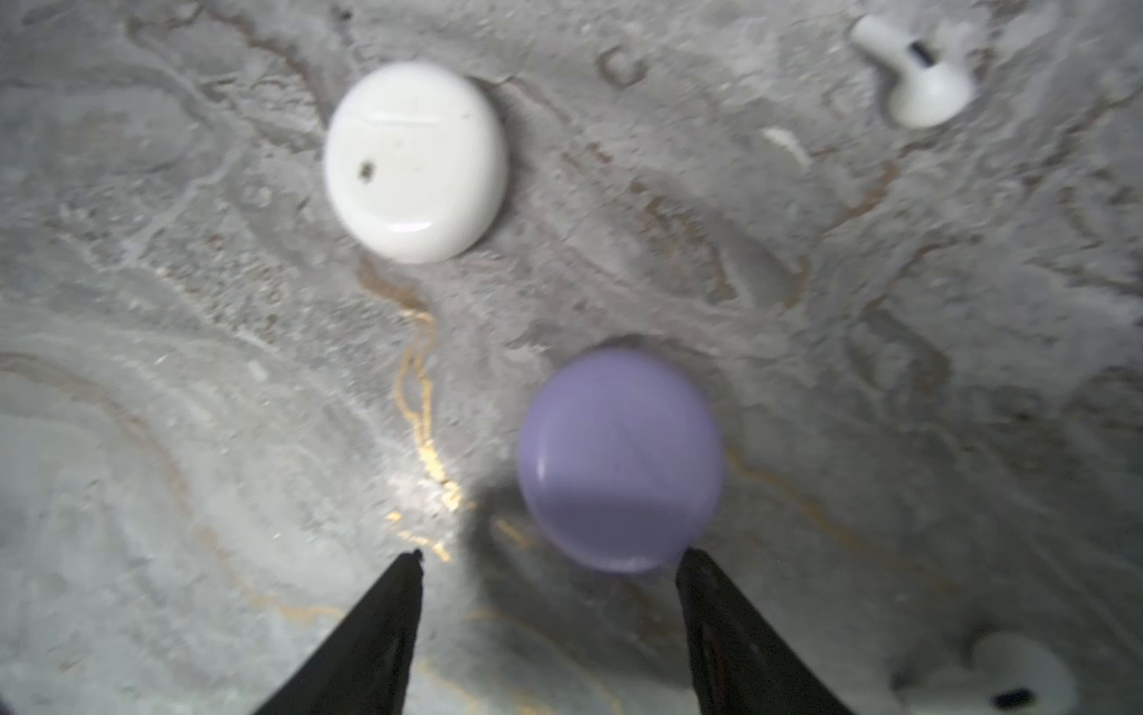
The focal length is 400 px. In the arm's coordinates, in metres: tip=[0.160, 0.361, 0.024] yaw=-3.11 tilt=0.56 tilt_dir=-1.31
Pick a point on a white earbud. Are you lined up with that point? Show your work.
White earbud: pixel (934, 90)
Where the gripper would land: (554, 546)
Error right in the picture ≈ 0.093 m
Error up in the picture ≈ 0.106 m
Picture right, in the arm's axes = (cos(yaw), sin(yaw)) = (cos(-3.11), sin(-3.11)) = (-1.000, -0.032)
Picture up, in the arm's axes = (-sin(yaw), cos(yaw)) = (0.032, -1.000)
Move = error right × picture right + error up × picture up = 0.093 × (-1.000, -0.032) + 0.106 × (0.032, -1.000) = (-0.090, -0.109) m
New position = tip + move = (0.160, 0.361) + (-0.090, -0.109) = (0.070, 0.252) m
Distance to move = √((-0.090)² + (-0.109)²) = 0.141 m
Lined up (within 0.02 m)? 0.141 ≥ 0.02, so no
